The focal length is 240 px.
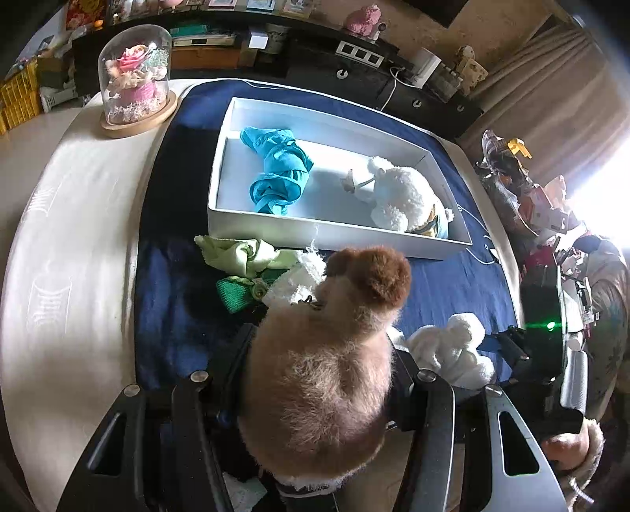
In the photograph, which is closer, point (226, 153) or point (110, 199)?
point (110, 199)

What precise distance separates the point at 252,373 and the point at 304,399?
0.85 inches

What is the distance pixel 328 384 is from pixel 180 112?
347 mm

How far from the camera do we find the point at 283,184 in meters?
0.203

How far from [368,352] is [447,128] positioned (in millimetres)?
1775

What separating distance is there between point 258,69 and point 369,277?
126.7 centimetres

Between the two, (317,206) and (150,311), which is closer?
(150,311)

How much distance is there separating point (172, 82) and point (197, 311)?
1.314 feet

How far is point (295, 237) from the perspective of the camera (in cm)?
20.1

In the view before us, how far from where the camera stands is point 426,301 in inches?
10.10

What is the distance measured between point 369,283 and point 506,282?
1.471 ft

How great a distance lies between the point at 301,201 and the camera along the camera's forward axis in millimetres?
250

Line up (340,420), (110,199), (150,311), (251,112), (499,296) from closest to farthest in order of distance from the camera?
(340,420) → (150,311) → (110,199) → (251,112) → (499,296)

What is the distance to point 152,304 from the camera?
15.8 centimetres

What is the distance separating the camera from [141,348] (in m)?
0.141

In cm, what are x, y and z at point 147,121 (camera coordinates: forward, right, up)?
(21.1, -20.8, 18.7)

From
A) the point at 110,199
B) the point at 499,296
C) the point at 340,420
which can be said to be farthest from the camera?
the point at 499,296

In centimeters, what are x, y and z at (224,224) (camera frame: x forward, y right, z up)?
(17.2, -6.5, 3.3)

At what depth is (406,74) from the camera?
0.878m

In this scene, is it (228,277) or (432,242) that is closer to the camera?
(228,277)

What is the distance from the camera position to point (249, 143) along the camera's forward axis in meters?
0.242

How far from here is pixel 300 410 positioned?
66 millimetres

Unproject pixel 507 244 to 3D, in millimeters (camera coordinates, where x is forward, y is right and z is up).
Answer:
(400, 428, 52)
